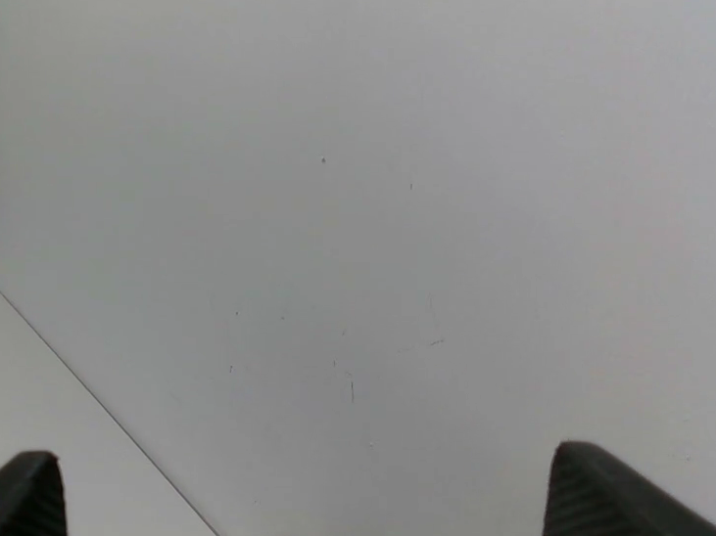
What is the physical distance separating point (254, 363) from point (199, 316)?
60 mm

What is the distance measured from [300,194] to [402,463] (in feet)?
0.563

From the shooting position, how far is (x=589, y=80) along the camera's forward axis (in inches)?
14.94

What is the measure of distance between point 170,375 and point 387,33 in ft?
1.174

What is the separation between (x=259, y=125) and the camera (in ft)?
1.730

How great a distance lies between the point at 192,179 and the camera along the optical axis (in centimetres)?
59.0

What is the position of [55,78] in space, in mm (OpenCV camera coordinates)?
(-234, -147, 675)

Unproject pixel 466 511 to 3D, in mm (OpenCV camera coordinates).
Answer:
(61, 138, 508)

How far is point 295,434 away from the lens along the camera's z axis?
60.0 cm

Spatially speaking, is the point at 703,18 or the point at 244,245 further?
the point at 244,245

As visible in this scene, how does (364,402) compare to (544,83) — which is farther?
(364,402)

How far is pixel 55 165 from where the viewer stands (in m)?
0.718

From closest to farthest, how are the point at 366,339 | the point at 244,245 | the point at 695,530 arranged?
the point at 695,530 < the point at 366,339 < the point at 244,245

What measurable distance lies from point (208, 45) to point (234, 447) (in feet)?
0.972

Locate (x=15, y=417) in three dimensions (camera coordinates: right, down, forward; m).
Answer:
(-0.300, 0.131, 0.756)

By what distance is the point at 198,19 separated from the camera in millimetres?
537

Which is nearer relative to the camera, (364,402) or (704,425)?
(704,425)

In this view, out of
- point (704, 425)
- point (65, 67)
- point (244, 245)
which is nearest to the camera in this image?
point (704, 425)

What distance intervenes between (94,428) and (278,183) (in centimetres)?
35.6

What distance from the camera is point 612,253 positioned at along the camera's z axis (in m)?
0.396

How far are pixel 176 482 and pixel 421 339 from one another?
0.341 metres

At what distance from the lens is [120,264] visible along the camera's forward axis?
0.691 m

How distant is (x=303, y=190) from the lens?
51.8 centimetres
